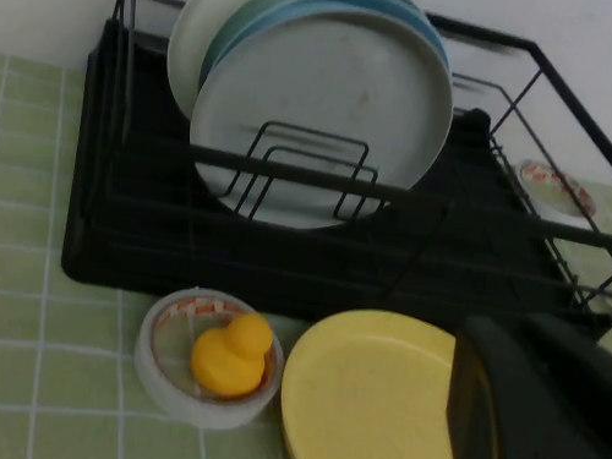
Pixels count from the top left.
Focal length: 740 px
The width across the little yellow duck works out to 5 cm.
